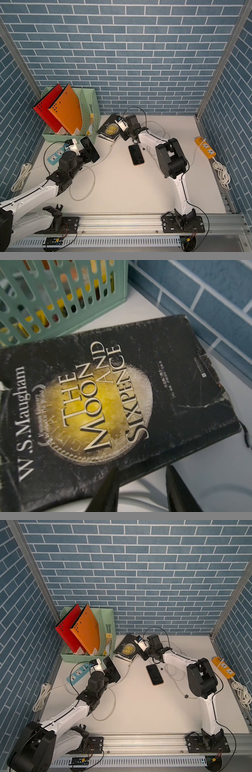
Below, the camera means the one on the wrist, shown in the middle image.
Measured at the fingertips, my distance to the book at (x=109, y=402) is 2.7 in.
